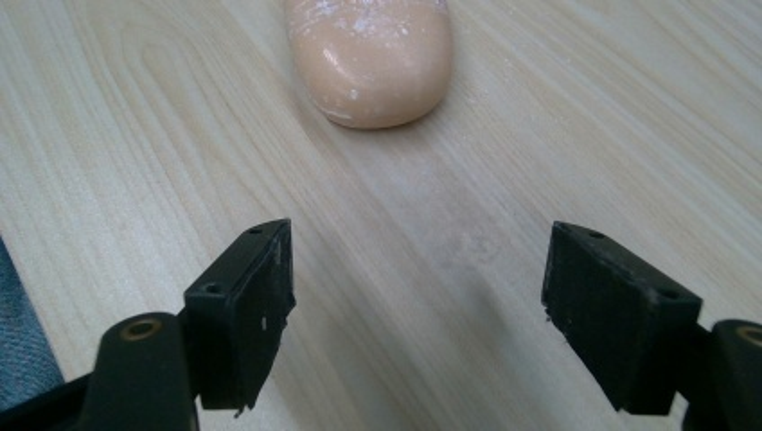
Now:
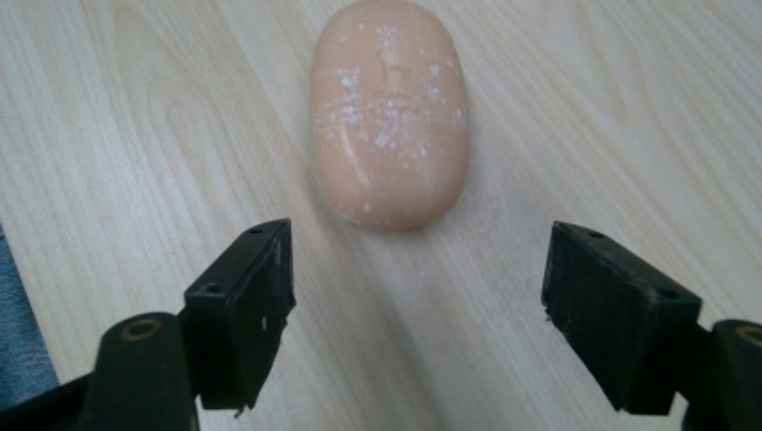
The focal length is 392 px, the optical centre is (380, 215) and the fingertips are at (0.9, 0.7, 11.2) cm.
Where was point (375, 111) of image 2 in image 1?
[350, 1]
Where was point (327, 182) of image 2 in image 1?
[310, 78]
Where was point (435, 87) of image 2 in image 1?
out of view
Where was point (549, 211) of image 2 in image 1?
[546, 100]
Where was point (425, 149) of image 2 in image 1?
[406, 29]
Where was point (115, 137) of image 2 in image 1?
[89, 80]
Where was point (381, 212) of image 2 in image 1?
[370, 97]
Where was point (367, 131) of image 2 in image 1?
[344, 19]
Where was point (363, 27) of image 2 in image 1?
out of view
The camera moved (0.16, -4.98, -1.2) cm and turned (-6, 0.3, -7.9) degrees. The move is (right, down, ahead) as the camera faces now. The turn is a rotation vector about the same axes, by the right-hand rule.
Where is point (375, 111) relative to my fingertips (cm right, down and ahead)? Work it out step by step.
In image 1: (350, 1)
Lens distortion: small
With the camera's turn undone = (350, 1) rotated by (6, -0.3, 7.9) degrees = (381, -58)
Shift in y = -58 - 111 = -169 px
Pixels from centre = -58 - 215 = -273 px
Depth = (focal length · move down - pixels from centre · move ahead) / shift = (392 · (-4.98) - (-273) · (-1.2)) / (-169) = (-1952.16 - 327.6) / (-169) = -2279.76 / (-169) = 13.5 cm
Right of the camera = (x - centre x) · depth / focal length = (375 - 380) · 13.5 / 392 = -0.2 cm
Down from the camera = (y - centre y) · depth / focal length = (111 - 215) · 13.5 / 392 = -3.6 cm
From the fingertips = (right, down, depth) - fingertips = (-0.2, -3.6, 13.5) - (0.9, 0.7, 11.2) = (-1.1, -4.3, 2.3) cm
Would closing now pinch that exact spot? no
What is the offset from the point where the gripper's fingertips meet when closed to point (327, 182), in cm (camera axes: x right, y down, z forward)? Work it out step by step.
In image 1: (310, 78)
Lens distortion: small
With the camera's turn undone = (310, 78) rotated by (6, -0.3, 7.9) degrees = (328, 21)
Shift in y = 21 - 182 = -161 px
Pixels from centre = 21 - 215 = -194 px
Depth = (focal length · move down - pixels from centre · move ahead) / shift = (392 · (-4.98) - (-194) · (-1.2)) / (-161) = (-1952.16 - 232.8) / (-161) = -2184.96 / (-161) = 13.6 cm
Right of the camera = (x - centre x) · depth / focal length = (327 - 380) · 13.6 / 392 = -1.8 cm
Down from the camera = (y - centre y) · depth / focal length = (182 - 215) · 13.6 / 392 = -1.1 cm
From the fingertips = (right, down, depth) - fingertips = (-1.8, -1.1, 13.6) - (0.9, 0.7, 11.2) = (-2.7, -1.8, 2.4) cm
Would closing now pinch that exact spot? no
